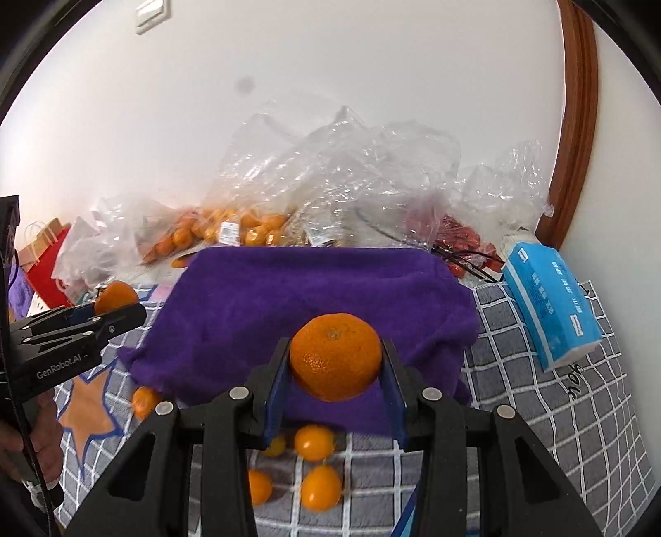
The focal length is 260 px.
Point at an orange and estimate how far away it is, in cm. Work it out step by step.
Location: (336, 351)
Edge pixels: (289, 357), (381, 357)
Span in the image = 381 - 289 = 92 px
Real span ≈ 3.9 cm
Distance from the camera = focal length × real span / span in the image = 260 × 3.9 / 92 = 11.0 cm
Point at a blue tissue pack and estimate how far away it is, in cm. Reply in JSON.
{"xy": [545, 308], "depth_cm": 21.1}
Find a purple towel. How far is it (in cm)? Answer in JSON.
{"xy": [221, 323], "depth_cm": 29.2}
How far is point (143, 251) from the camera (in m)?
0.358
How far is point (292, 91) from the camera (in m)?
0.324
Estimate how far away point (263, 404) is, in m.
0.071
